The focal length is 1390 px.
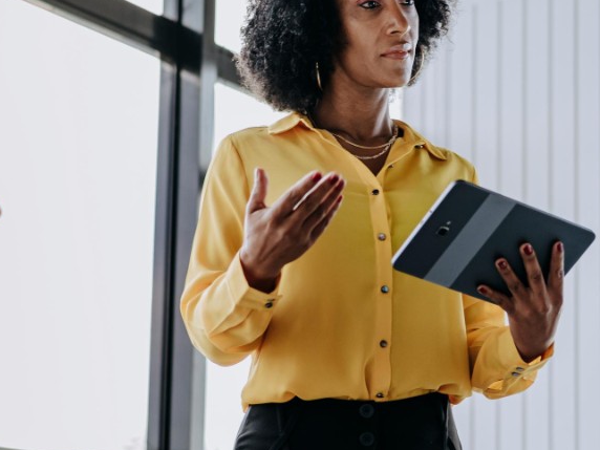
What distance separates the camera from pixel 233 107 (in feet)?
13.1

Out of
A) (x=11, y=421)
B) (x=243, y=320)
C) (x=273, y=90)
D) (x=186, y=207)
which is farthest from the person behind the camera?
(x=186, y=207)

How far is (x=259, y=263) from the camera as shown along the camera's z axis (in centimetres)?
202

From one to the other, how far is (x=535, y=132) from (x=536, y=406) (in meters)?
0.75

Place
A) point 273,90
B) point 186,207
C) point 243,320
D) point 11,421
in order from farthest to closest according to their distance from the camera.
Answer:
point 186,207 > point 11,421 > point 273,90 > point 243,320

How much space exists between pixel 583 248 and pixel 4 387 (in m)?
1.51

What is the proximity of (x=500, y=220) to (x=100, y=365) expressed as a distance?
1.66m

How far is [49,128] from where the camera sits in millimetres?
3353

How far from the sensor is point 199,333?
2.14m

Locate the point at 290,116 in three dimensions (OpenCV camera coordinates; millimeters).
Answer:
(-16, -181, 2350)

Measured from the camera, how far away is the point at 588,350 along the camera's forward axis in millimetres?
3612

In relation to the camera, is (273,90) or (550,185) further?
(550,185)

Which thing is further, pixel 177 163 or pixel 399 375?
pixel 177 163

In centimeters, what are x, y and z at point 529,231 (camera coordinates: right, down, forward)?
(35, 1, 209)

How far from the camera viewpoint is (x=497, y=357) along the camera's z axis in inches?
86.0

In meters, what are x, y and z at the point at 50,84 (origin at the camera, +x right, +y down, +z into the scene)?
(-0.60, -0.34, 3.38)

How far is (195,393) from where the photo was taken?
3.67 metres

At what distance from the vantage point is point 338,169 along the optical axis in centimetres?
229

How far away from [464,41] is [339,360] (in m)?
2.02

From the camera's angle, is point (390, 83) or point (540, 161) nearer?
point (390, 83)

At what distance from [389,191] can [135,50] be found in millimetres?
1546

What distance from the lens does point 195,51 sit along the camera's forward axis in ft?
12.5

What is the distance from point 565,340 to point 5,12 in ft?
5.39
